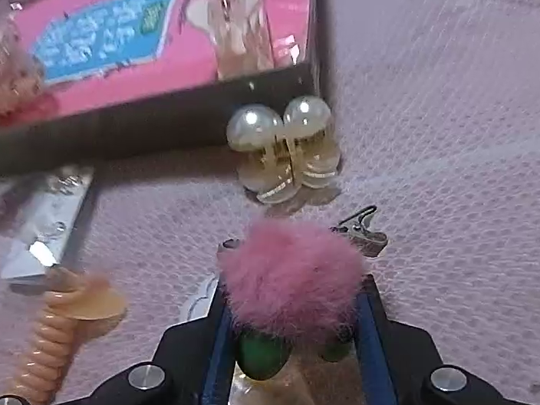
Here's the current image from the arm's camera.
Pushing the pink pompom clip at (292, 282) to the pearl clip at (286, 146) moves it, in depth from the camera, farther
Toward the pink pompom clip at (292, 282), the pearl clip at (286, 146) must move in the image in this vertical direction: down.
